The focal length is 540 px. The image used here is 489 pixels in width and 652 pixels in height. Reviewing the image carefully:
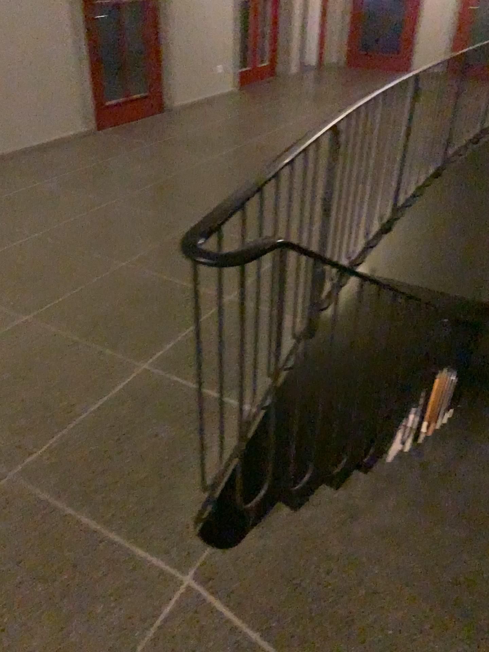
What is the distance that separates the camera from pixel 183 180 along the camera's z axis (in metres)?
4.20

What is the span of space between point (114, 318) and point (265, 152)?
2846 mm

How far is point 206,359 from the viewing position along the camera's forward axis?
2252 millimetres

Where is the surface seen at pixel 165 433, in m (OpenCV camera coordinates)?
(-0.28, 0.41, 1.92)

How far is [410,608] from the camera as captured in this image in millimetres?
1394

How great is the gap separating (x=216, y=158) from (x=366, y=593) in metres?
3.95

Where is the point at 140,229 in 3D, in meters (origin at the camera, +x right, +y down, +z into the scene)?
(-0.65, -0.56, 3.40)

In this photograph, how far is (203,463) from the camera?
5.93 feet

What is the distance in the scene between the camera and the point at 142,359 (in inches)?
89.4

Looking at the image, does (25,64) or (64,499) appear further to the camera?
(25,64)

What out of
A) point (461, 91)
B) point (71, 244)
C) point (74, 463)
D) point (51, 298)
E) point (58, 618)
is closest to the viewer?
point (58, 618)

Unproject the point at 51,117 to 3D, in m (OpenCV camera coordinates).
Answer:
(-1.74, -1.82, 4.88)

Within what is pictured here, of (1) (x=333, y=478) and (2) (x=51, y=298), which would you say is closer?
(1) (x=333, y=478)

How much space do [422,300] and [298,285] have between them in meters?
0.55

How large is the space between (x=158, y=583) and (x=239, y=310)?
1.07 m

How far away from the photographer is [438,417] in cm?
322

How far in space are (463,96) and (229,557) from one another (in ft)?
13.5

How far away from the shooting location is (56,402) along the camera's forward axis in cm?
203

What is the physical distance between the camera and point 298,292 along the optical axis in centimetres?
221

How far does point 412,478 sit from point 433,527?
0.48 metres

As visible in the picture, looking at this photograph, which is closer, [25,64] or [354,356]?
[354,356]

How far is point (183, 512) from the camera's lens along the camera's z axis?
1629 mm

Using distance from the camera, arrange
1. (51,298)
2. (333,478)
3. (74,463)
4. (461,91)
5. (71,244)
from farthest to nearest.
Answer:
(461,91)
(71,244)
(51,298)
(333,478)
(74,463)
